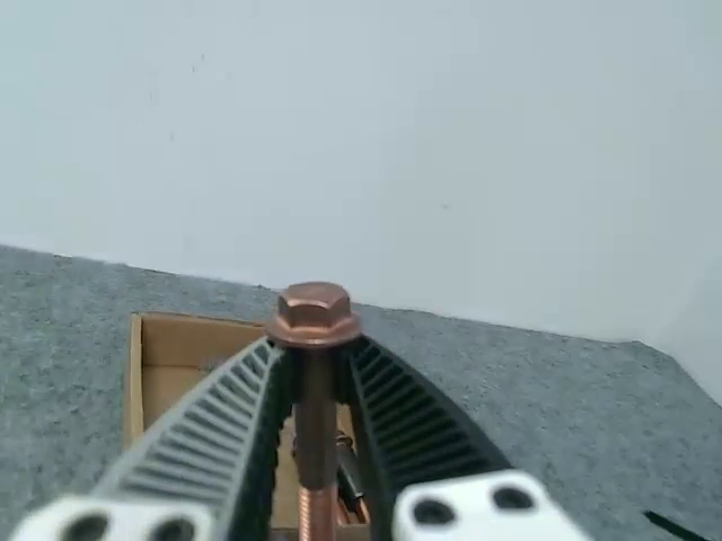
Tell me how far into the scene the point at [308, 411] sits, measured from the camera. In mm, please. The point at [308, 411] lies at roughly 127 mm from the camera.
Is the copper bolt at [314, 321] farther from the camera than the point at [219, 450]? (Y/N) Y
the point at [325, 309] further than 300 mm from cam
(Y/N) N
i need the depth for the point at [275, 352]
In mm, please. The point at [275, 352] sits 117 mm from the camera.
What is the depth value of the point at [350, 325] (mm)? The point at [350, 325] lies at roughly 125 mm from the camera.
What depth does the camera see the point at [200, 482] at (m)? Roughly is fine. The distance from the camera to the point at [200, 482] is 0.08 m.
